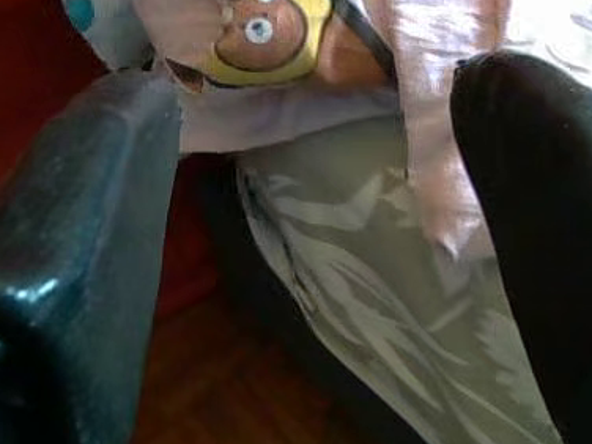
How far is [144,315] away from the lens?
7.6 cm

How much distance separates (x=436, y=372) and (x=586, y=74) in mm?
188

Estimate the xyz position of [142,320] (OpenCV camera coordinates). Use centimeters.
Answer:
(-1.8, 1.2, 7.6)

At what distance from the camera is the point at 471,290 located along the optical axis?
323 mm

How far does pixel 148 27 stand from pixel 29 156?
0.342 metres

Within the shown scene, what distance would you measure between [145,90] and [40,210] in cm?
2.9

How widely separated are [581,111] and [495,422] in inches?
12.82

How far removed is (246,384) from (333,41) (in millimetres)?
538

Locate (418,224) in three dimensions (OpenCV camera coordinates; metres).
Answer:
(0.065, 0.001, 0.336)

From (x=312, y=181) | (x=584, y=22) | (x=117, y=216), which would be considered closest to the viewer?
(x=117, y=216)

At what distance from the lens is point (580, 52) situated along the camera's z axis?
1.022 ft

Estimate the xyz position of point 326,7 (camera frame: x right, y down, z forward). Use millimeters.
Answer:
(15, -110, 315)

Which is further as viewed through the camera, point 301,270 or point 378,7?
point 301,270

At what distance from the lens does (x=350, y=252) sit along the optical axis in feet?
1.284

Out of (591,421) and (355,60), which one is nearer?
(591,421)

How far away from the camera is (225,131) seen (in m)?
0.376

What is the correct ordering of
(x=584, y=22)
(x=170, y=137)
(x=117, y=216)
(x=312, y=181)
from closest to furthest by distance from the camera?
(x=117, y=216)
(x=170, y=137)
(x=584, y=22)
(x=312, y=181)

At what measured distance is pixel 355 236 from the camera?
38.0cm

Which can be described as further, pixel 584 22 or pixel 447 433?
pixel 447 433

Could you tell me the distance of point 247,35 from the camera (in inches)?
12.23

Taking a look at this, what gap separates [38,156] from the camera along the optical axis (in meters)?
0.065

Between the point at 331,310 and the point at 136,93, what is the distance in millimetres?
372

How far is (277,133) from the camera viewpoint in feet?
1.221
